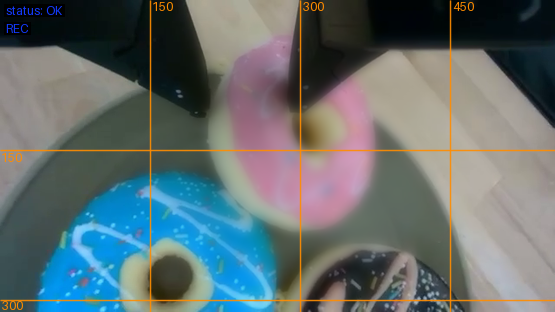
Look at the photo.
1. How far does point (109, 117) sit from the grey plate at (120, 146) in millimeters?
14
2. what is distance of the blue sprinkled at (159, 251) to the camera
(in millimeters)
105
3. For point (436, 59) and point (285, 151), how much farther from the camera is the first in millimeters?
135
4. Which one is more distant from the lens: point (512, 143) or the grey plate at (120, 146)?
point (512, 143)
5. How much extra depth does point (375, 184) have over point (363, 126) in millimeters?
34
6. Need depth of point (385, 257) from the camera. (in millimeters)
121
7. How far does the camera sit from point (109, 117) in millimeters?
125
